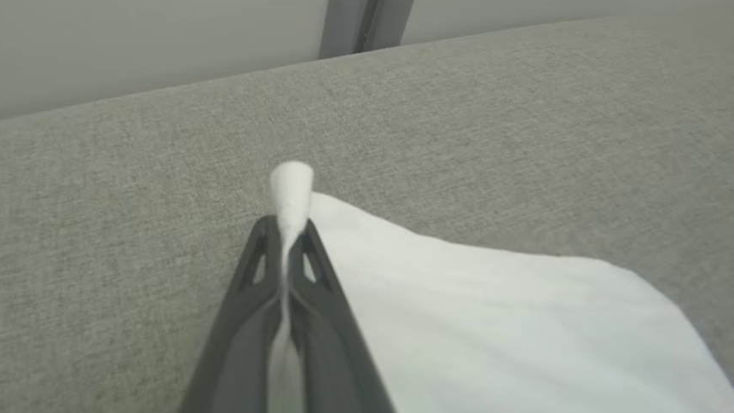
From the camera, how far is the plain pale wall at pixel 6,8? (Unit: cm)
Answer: 32.7
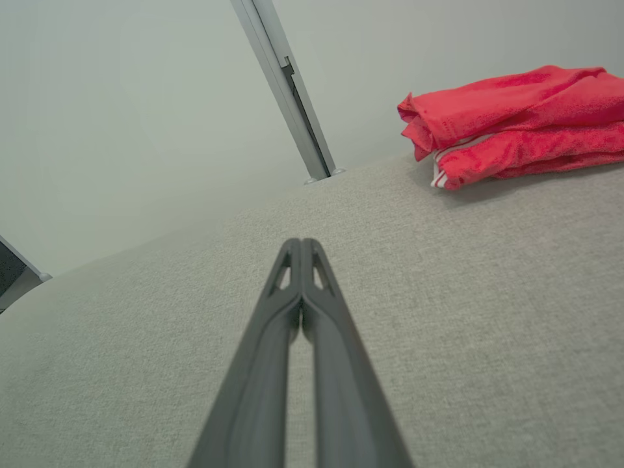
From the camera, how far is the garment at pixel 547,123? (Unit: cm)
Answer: 24.5
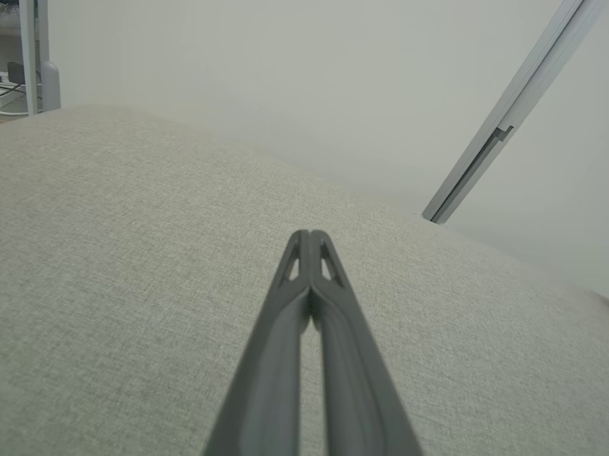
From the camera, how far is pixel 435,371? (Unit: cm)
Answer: 22.8
